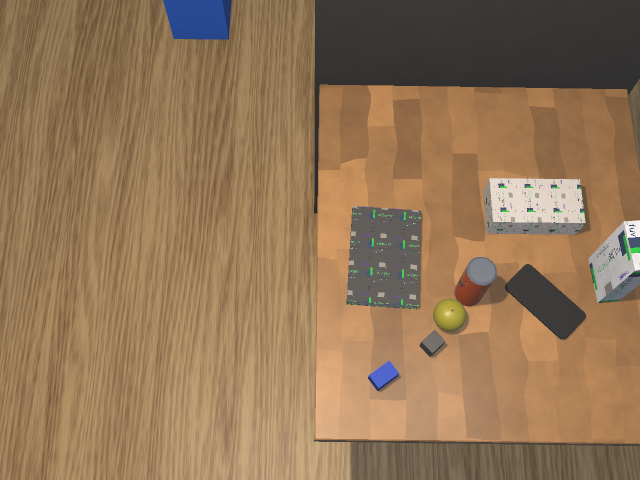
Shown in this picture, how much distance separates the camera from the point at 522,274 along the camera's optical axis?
147.9cm

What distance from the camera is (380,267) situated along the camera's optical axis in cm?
147.0

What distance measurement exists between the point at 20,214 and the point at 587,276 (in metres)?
1.605

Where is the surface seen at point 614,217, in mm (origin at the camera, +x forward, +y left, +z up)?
(1533, -585, 45)

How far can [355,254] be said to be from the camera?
4.852 ft

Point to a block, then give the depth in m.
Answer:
(432, 343), 1.403 m

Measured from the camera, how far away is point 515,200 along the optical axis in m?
1.480

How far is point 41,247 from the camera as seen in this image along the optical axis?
2.229 metres

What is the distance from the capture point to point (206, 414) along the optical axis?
80.95 inches

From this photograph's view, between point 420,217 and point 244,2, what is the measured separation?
1360 millimetres

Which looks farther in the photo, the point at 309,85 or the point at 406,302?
the point at 309,85

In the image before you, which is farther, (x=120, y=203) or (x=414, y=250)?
(x=120, y=203)

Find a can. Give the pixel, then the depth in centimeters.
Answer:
[475,281], 134.1 centimeters

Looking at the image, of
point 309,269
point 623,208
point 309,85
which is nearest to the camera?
point 623,208

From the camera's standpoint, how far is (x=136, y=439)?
2.031 meters

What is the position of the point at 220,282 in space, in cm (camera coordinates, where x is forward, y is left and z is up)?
(219.4, 28.3, -12.1)

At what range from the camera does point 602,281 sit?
4.712ft

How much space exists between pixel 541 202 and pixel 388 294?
1.130 ft

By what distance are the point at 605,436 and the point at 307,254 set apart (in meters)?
1.058
